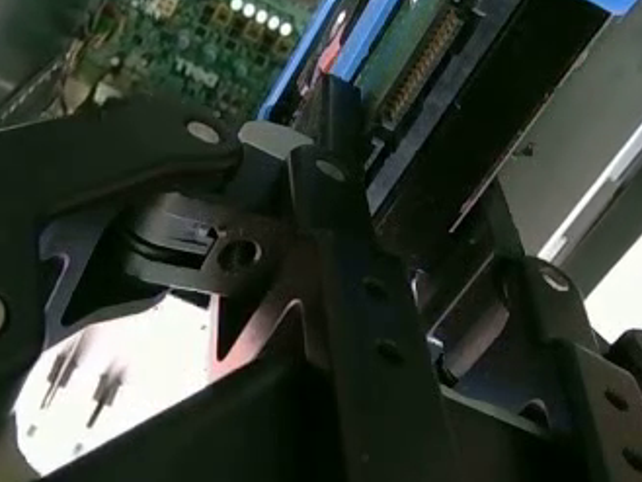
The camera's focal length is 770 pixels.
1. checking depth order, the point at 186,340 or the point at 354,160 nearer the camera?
point at 354,160
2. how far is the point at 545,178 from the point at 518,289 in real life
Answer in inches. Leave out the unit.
10.5
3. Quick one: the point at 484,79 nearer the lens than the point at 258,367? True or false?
false
